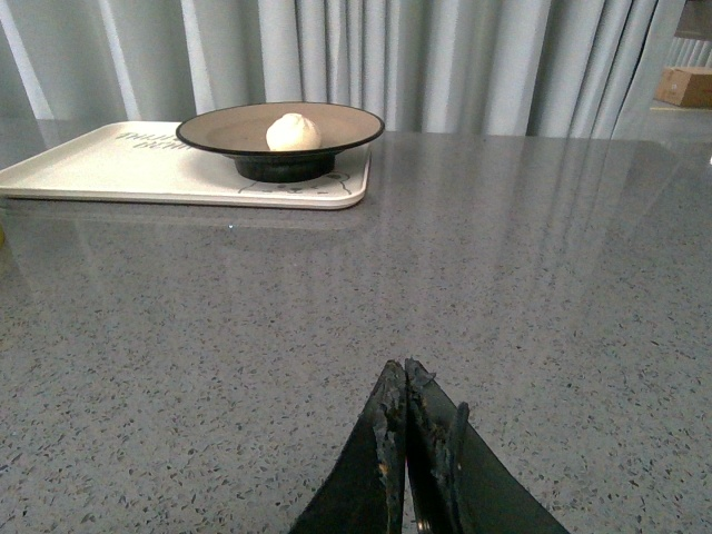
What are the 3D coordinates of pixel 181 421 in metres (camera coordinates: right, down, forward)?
(-0.080, 0.069, 0.203)

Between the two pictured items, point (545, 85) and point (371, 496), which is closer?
point (371, 496)

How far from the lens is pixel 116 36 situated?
0.638m

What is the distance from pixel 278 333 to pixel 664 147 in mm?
663

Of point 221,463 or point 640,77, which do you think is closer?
point 221,463

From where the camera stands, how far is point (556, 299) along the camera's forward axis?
29.7cm

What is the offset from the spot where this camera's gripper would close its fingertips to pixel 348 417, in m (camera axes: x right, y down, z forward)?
(-0.011, 0.046, 0.107)

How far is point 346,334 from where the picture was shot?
26.0 cm

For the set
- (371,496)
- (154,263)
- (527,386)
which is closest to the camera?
(371,496)

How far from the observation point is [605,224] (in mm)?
405

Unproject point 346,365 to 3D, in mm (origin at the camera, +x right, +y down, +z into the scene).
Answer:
(-5, 50, 238)

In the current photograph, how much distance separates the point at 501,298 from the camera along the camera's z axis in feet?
0.975

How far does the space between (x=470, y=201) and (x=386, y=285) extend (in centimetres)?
18.4

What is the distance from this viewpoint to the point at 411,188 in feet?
1.560

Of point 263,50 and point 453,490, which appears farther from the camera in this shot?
point 263,50

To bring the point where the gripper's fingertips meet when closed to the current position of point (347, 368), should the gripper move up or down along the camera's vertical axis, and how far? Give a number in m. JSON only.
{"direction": "down", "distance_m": 0.029}

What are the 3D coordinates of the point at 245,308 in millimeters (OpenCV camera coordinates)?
(-70, 23, 281)

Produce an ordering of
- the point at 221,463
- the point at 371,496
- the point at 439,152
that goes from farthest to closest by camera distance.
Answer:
the point at 439,152 > the point at 221,463 > the point at 371,496

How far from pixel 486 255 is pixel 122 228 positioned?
30.7 centimetres

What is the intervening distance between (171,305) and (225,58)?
0.508 metres

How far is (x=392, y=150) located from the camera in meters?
0.602

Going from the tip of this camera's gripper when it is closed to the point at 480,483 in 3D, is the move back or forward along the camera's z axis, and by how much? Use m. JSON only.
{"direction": "back", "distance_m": 0.036}

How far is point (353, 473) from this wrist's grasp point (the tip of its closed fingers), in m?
0.036

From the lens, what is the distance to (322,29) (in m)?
0.623

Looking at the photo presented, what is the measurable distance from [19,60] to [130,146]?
280 millimetres

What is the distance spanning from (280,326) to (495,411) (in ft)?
0.422

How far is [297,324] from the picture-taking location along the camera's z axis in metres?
0.268
